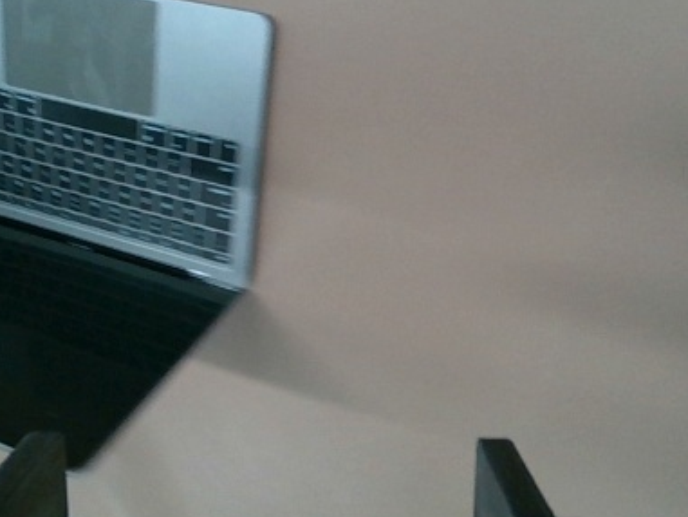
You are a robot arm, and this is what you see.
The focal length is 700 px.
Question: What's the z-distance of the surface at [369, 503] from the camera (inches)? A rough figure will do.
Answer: ~24 in

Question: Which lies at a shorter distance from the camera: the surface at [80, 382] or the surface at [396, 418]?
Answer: the surface at [80, 382]

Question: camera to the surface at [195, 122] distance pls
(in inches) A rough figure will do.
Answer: ~20 in

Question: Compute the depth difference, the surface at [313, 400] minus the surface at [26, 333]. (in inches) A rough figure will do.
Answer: ~4 in

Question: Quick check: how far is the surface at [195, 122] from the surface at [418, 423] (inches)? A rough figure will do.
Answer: ~11 in

